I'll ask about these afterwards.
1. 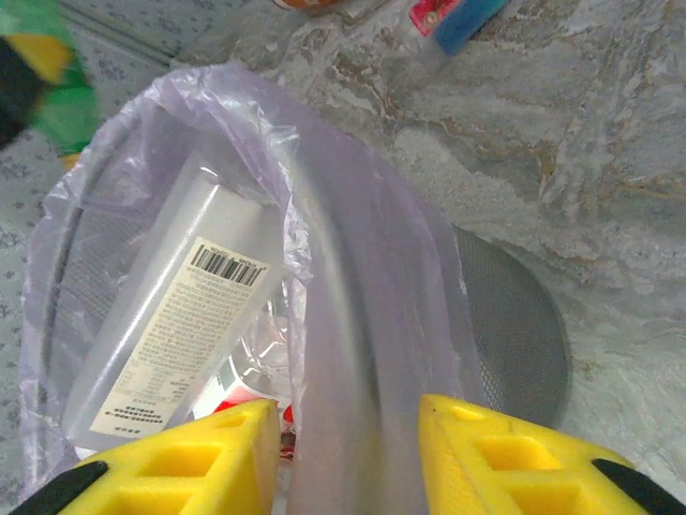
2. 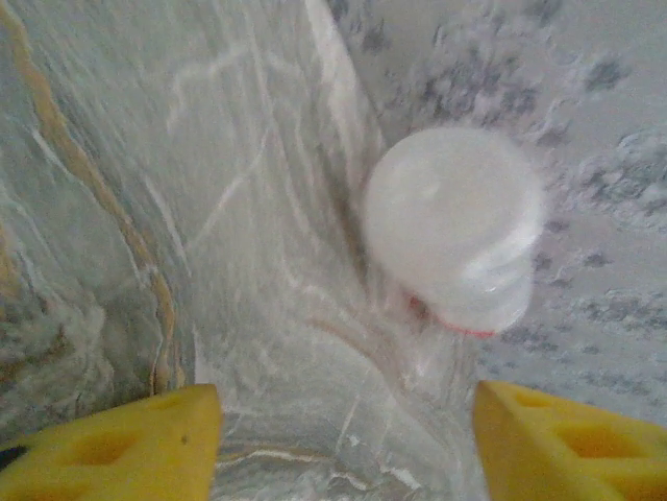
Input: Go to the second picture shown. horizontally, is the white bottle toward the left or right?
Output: right
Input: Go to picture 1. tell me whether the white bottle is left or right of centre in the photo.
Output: left
